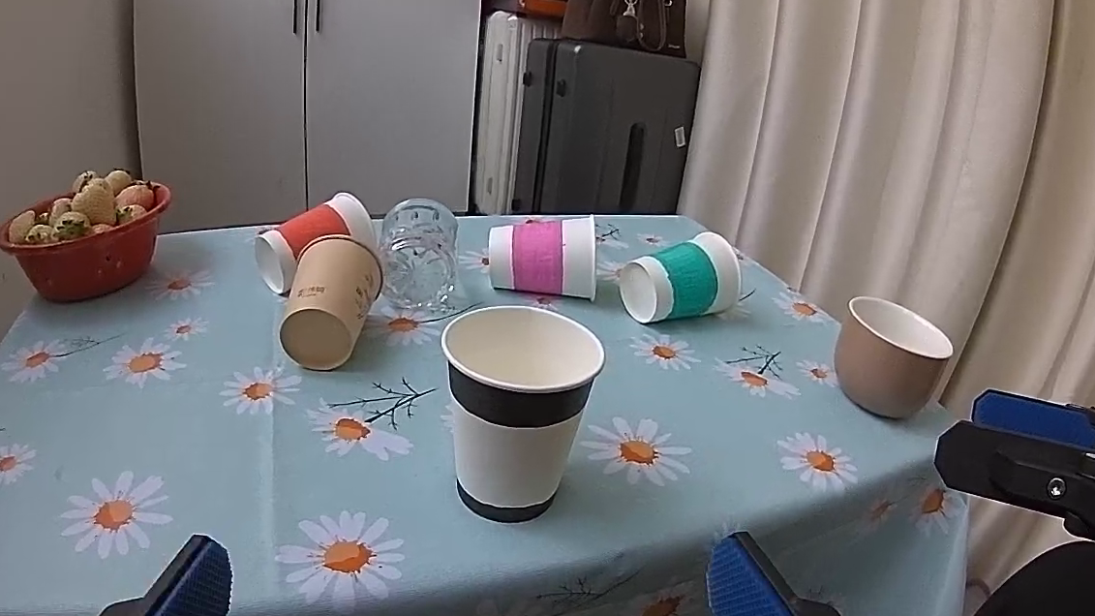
Operator: Picture this frame reflected across its horizontal center line. On which side of the pink-sleeved cup at (542, 256), left or right, does the red cup at (298, 226) land?
Robot: left
Operator: If something is placed just left of the pink-sleeved cup at (542, 256) in the picture, is it on the side of the pink-sleeved cup at (542, 256) that faces the red cup at (298, 226)?
Robot: yes
Operator: Is the left half of the image free of the beige mug at (891, 357)?
Robot: yes
Operator: On which side should I place a label so it stays clear of the tan cup at (331, 315), right or left?
Robot: right
Operator: Once the picture is given a quarter turn to the right, is the green-sleeved cup at (680, 275) positioned lower or higher than the beige mug at (891, 357)?
Robot: higher
